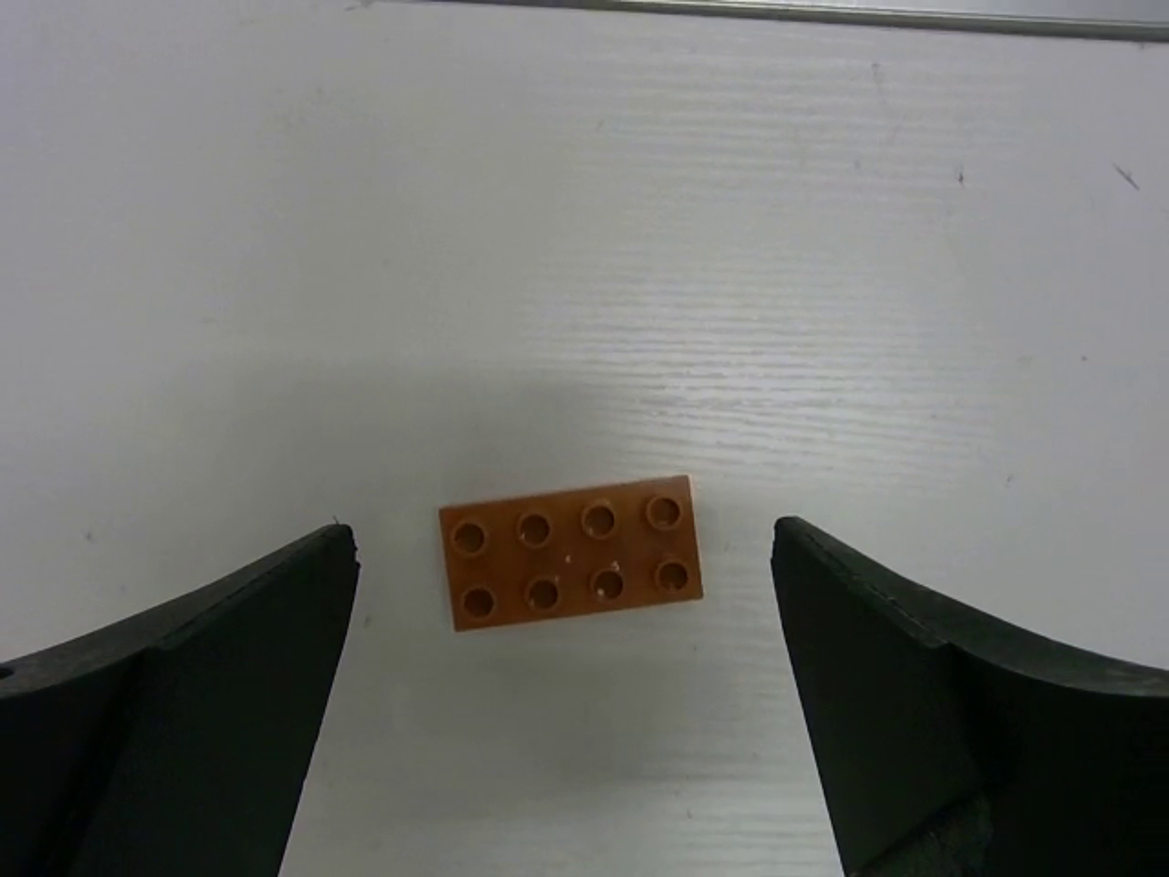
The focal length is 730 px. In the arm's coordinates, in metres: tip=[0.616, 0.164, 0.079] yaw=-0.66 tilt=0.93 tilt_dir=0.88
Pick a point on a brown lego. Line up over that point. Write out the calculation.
Brown lego: pixel (594, 549)
Going straight down, the gripper lands at: (563, 526)
Offset right in the picture ≈ 0.007 m
Offset up in the picture ≈ -0.006 m
Picture right, in the arm's axes = (cos(yaw), sin(yaw)) = (cos(-0.66), sin(-0.66)) = (0.790, -0.613)
Picture up, in the arm's axes = (-sin(yaw), cos(yaw)) = (0.613, 0.790)
Move = offset right × picture right + offset up × picture up = 0.007 × (0.790, -0.613) + (-0.006) × (0.613, 0.790) = (0.002, -0.009) m
Target = tip + move = (0.616, 0.164) + (0.002, -0.009) = (0.618, 0.155) m
Distance to move = √(0.002² + (-0.009)²) = 0.009 m
Already lined up (within 0.02 m)? 0.009 < 0.02, so yes
